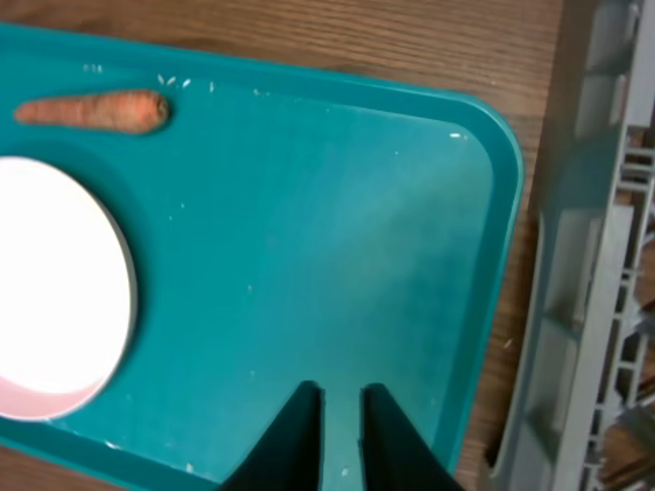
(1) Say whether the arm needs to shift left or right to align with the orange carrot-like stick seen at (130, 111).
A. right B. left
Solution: B. left
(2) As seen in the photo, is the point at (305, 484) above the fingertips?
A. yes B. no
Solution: B. no
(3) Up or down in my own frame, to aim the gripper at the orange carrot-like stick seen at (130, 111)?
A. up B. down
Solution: A. up
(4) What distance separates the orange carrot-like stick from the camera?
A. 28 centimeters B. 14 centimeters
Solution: A. 28 centimeters
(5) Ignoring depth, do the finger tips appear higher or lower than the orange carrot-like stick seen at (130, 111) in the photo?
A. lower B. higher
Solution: A. lower
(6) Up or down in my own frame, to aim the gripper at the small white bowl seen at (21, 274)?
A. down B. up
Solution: A. down
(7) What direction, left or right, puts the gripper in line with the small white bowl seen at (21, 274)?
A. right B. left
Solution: B. left
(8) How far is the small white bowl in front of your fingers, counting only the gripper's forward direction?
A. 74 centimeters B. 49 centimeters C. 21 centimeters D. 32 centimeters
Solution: C. 21 centimeters
